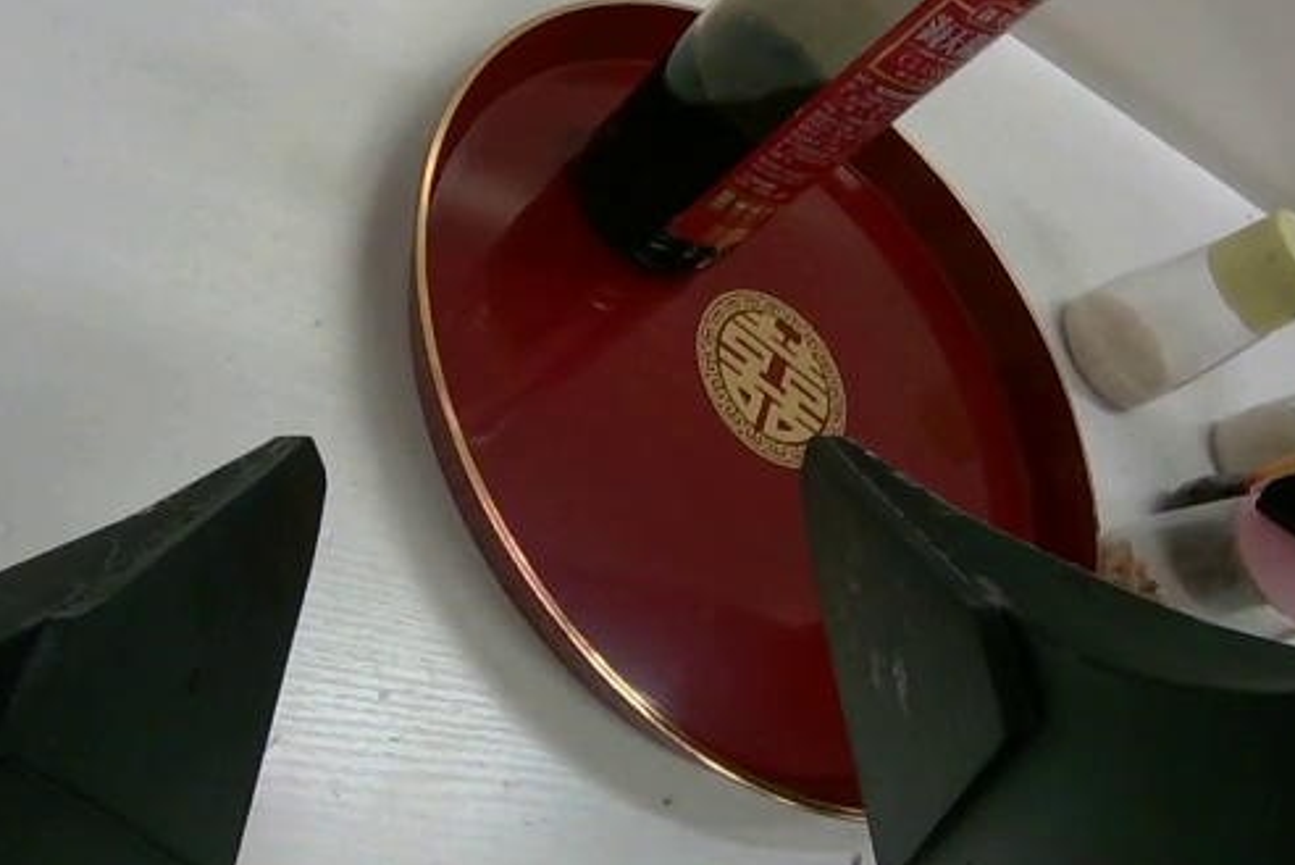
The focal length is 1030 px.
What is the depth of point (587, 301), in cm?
33.9
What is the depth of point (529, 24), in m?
0.348
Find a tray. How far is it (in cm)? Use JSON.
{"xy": [623, 411], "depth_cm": 32.6}
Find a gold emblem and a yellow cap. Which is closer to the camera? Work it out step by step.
Gold emblem: at (770, 372), depth ≈ 37.3 cm
Yellow cap: at (1272, 266), depth ≈ 43.8 cm
Depths: 37.3 < 43.8
Closer: gold emblem
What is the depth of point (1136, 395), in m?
0.499
